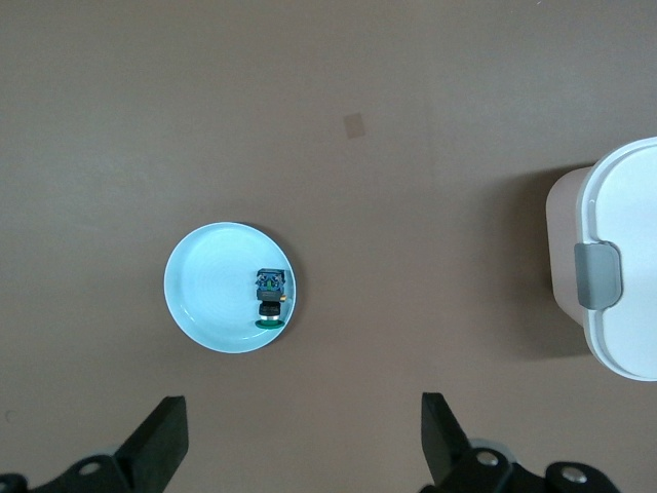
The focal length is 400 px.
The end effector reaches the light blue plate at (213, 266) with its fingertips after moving 157 millimetres to the left, 6 millimetres up and 393 millimetres forward.
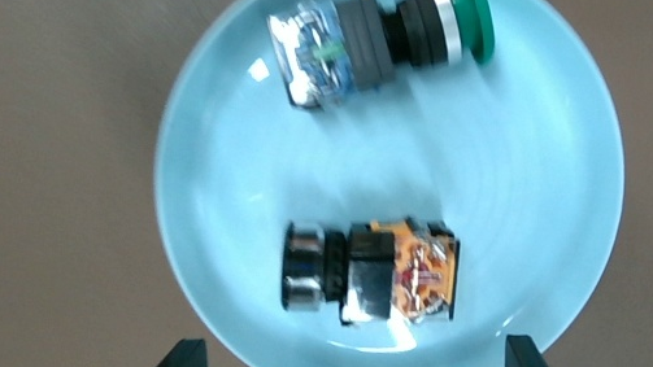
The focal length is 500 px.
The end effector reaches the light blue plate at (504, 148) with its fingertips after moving 58 millimetres to the right, 61 millimetres up and 56 millimetres forward.
